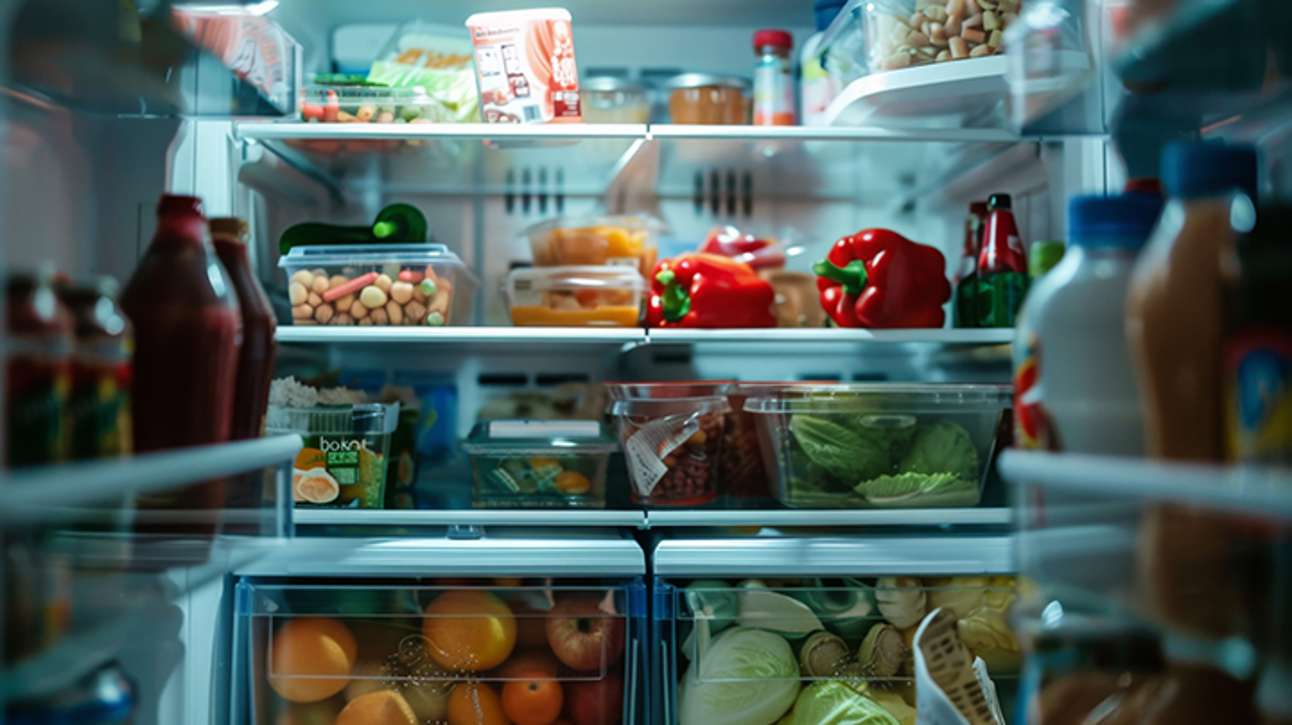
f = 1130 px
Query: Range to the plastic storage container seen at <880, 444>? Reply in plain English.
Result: The depth of the plastic storage container seen at <880, 444> is 1.103 metres.
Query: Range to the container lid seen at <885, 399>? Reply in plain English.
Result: The depth of the container lid seen at <885, 399> is 1.102 metres.
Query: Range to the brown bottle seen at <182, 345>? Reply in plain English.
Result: The depth of the brown bottle seen at <182, 345> is 0.693 metres.
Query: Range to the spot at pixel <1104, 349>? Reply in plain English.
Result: The depth of the spot at pixel <1104, 349> is 0.621 metres.
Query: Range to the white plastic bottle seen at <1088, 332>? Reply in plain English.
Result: The depth of the white plastic bottle seen at <1088, 332> is 0.626 metres.
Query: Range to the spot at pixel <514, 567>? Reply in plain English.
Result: The depth of the spot at pixel <514, 567> is 1.064 metres.
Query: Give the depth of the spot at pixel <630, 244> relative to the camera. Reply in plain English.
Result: Along the camera's viewing axis, the spot at pixel <630, 244> is 1.211 metres out.
